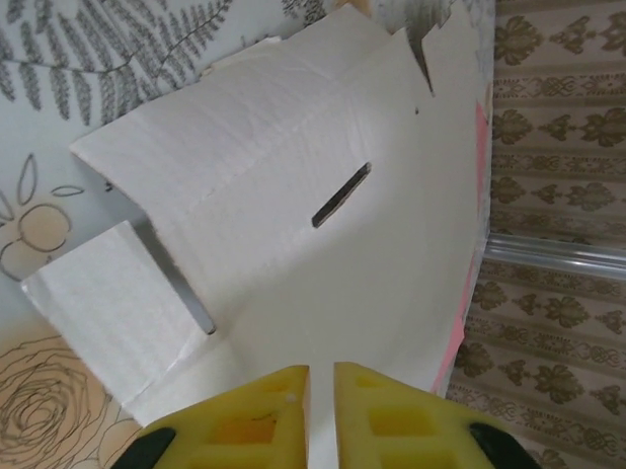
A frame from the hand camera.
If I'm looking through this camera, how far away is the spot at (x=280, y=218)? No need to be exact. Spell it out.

one hundred eighteen millimetres

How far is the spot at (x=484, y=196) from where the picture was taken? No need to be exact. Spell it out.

six hundred seventy-nine millimetres

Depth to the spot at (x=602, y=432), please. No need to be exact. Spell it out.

five hundred eighty-three millimetres

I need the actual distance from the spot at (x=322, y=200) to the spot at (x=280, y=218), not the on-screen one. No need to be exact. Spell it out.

twenty-two millimetres

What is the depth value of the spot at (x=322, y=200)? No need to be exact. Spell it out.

one hundred thirty-four millimetres

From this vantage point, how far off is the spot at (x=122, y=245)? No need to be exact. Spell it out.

ninety millimetres

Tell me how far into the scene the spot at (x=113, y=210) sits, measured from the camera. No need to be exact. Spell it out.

one hundred millimetres

